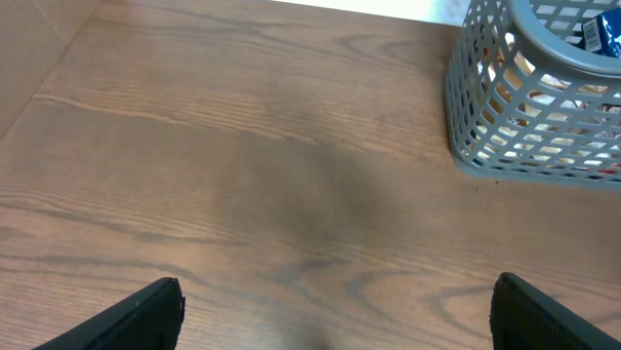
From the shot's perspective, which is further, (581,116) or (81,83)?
(81,83)

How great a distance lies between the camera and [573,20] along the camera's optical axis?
20.63 inches

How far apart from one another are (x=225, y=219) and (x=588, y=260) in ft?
1.744

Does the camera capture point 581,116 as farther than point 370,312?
No

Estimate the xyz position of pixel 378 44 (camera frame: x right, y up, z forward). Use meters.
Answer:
(0.137, 0.262, 0.669)

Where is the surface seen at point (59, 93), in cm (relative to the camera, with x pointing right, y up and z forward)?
(-44.3, 14.3, 59.1)

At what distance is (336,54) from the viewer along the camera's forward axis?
65.3cm

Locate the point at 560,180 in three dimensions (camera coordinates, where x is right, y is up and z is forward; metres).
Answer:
(0.398, -0.008, 0.519)

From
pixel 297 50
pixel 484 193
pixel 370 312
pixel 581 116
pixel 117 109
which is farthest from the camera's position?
pixel 297 50

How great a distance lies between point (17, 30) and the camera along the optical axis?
1.802ft

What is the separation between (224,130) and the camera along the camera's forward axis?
1.842ft

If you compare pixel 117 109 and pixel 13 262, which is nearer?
pixel 13 262

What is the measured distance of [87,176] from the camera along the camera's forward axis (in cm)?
51.7

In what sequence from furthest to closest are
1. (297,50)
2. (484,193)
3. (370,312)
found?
(297,50) → (484,193) → (370,312)

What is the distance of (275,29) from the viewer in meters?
0.684

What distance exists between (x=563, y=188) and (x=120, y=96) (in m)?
0.763

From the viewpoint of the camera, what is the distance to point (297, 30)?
0.684 m

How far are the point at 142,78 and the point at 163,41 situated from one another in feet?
0.327

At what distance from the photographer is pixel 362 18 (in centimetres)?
70.5

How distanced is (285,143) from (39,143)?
39.9 centimetres

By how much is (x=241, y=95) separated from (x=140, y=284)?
0.342m

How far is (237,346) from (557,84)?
0.470m

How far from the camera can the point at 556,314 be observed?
2.47 inches
